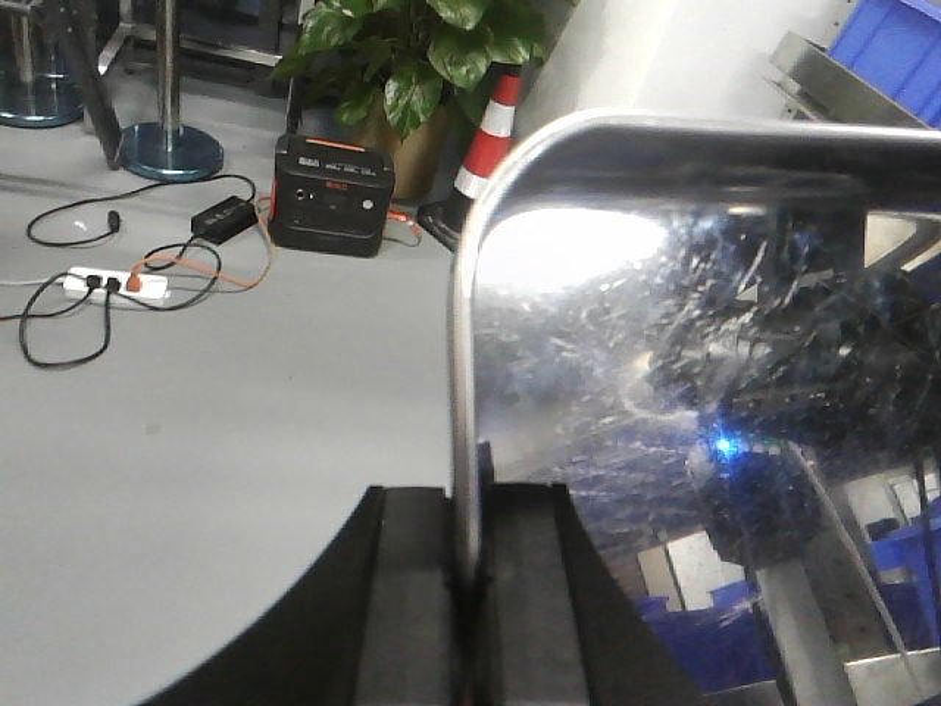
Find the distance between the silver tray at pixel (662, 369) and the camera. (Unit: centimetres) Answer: 19.3
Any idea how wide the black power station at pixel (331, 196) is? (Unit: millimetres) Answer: 285
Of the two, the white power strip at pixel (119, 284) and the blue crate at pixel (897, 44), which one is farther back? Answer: white power strip
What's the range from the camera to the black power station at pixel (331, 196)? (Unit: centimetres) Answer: 181.7
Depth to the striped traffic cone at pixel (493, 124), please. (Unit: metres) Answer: 1.959
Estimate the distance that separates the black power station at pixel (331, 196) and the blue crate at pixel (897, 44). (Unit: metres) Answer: 1.213
